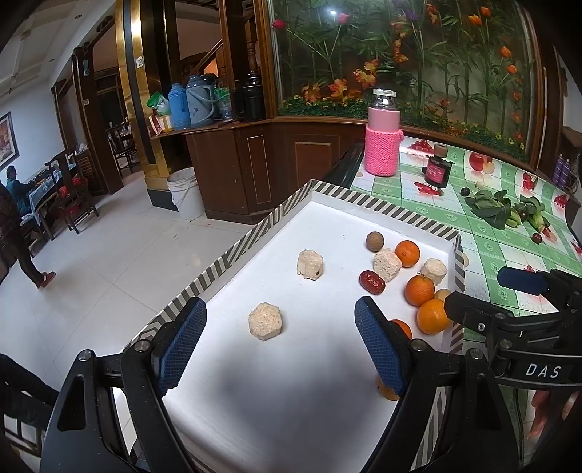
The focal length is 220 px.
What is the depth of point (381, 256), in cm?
21.9
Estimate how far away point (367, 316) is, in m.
0.10
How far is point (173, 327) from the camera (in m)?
0.08
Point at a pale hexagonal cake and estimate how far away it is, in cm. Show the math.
Pixel: (264, 321)
Opposite edges: (248, 323), (282, 318)
Size in pixels = √((282 - 248)² + (323 - 318)²) = 34 px
True size ≈ 2.7 cm
Distance from the camera = focal length · true size / size in pixels = 220 · 2.7 / 34 = 17.5 cm
